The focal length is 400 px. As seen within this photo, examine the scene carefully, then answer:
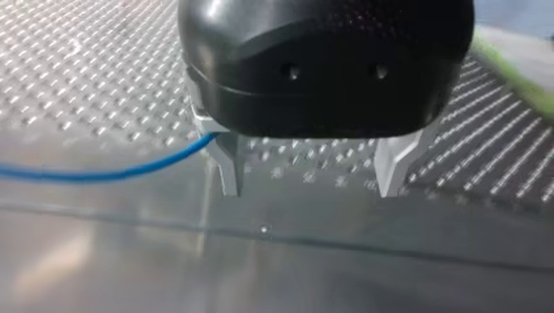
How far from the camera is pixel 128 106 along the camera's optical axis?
270 millimetres

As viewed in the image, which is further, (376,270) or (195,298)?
(376,270)

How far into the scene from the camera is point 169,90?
0.991 feet

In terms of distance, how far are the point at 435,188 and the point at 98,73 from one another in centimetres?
25.6

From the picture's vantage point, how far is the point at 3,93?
25.6cm

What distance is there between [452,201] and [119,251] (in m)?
0.20

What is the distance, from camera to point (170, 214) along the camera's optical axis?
194 mm

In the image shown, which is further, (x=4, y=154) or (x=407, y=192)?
(x=407, y=192)

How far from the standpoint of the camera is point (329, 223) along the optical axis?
21.2 cm

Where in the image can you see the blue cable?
(98, 174)

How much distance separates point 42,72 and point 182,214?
178 mm

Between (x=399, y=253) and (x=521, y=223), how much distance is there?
10.0 cm

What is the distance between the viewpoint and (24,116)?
0.24 metres

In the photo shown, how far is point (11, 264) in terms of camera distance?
0.15 metres

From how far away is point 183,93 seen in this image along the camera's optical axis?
302mm

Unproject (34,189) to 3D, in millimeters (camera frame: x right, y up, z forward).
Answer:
(-117, -10, 189)

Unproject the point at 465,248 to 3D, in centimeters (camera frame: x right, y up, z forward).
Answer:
(10.0, -4.3, 21.7)

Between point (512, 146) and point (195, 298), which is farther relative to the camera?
point (512, 146)
